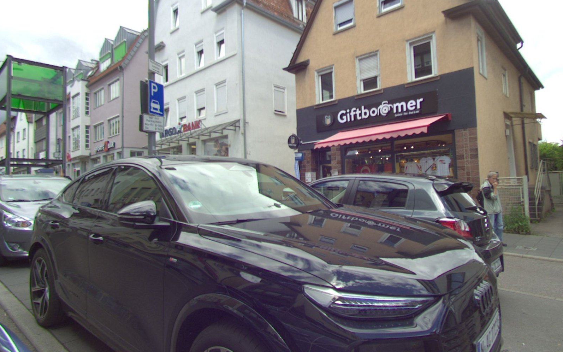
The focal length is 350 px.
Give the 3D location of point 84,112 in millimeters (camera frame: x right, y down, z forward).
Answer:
(-18235, -5692, 32956)

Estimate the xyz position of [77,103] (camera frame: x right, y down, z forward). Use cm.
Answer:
(-1942, -672, 3384)

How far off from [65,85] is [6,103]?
6.83ft

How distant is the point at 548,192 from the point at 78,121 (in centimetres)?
3566

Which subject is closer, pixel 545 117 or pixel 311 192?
pixel 311 192

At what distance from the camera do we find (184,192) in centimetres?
453

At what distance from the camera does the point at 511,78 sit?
15.1 meters

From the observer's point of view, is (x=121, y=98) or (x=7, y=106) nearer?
(x=7, y=106)

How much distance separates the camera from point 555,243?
8311 mm

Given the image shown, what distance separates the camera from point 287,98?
20928 millimetres

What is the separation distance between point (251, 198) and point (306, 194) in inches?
35.8

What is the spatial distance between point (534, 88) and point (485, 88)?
1118 centimetres

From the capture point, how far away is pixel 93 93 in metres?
32.8

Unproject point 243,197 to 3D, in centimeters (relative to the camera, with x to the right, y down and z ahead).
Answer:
(-41, 23, 392)

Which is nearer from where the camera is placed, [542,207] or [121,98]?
[542,207]

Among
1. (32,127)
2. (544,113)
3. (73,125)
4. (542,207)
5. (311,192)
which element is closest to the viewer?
(311,192)

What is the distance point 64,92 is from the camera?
13.6 meters

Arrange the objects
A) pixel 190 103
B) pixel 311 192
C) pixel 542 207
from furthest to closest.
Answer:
pixel 190 103, pixel 542 207, pixel 311 192

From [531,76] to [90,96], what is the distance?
1359 inches

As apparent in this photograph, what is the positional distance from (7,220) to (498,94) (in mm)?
14815

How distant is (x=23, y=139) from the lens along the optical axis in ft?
170

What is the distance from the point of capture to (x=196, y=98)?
2110cm

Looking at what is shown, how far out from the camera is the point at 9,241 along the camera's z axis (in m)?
5.59
